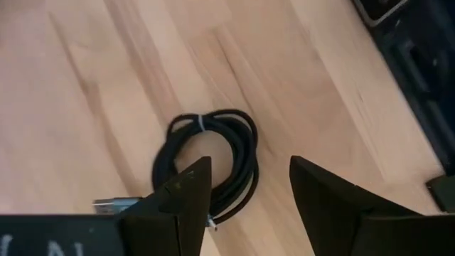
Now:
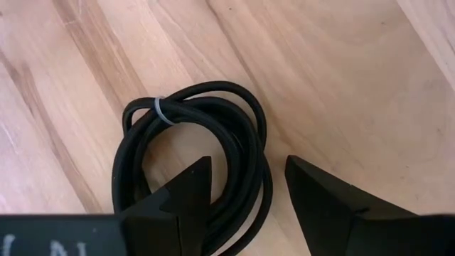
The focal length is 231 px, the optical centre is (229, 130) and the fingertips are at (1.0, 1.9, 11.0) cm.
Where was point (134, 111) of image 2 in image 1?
[178, 121]
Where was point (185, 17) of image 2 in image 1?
[211, 66]
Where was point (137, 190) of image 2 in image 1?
[168, 175]
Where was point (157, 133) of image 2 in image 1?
[189, 137]
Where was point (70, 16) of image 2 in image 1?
[134, 55]
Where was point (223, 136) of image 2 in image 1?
[231, 141]
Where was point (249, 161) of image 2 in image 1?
[246, 157]
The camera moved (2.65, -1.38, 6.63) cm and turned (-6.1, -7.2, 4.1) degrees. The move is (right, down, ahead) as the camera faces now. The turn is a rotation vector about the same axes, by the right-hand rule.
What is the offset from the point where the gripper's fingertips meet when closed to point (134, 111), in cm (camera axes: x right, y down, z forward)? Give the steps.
In image 1: (178, 121)
Lens distortion: small
Without the rotation = (178, 121) rotated by (6.1, 7.2, -4.1) degrees = (206, 99)
Disparity in x = 206 - 134 = 72 px
Pixels from centre = 206 - 229 = -23 px
Depth = (focal length * move right - pixels from centre * move ahead) / disparity = (231 * 2.65 - (-23) * 6.63) / 72 = (612.15 - (-152.49)) / 72 = 764.64 / 72 = 10.6 cm
Right of the camera = (x - centre x) * depth / focal length = (134 - 229) * 10.6 / 231 = -4.4 cm
Down from the camera = (y - centre y) * depth / focal length = (111 - 130) * 10.6 / 231 = -0.9 cm
From the fingertips = (right, down, depth) - fingertips = (-4.4, -0.9, 10.6) - (1.0, 1.9, 11.0) = (-5.4, -2.8, -0.4) cm
Would the fingertips close on that exact spot? no
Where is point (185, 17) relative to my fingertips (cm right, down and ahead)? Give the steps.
In image 1: (211, 66)
Lens distortion: small
Without the rotation = (211, 66) rotated by (6.1, 7.2, -4.1) degrees = (234, 39)
Disparity in x = 234 - 185 = 49 px
Pixels from centre = 234 - 229 = 5 px
Depth = (focal length * move right - pixels from centre * move ahead) / disparity = (231 * 2.65 - 5 * 6.63) / 49 = (612.15 - 33.15) / 49 = 579 / 49 = 11.8 cm
Right of the camera = (x - centre x) * depth / focal length = (185 - 229) * 11.8 / 231 = -2.2 cm
Down from the camera = (y - centre y) * depth / focal length = (17 - 130) * 11.8 / 231 = -5.8 cm
From the fingertips = (right, down, depth) - fingertips = (-2.2, -5.8, 11.8) - (1.0, 1.9, 11.0) = (-3.2, -7.7, 0.8) cm
Would the fingertips close on that exact spot? no
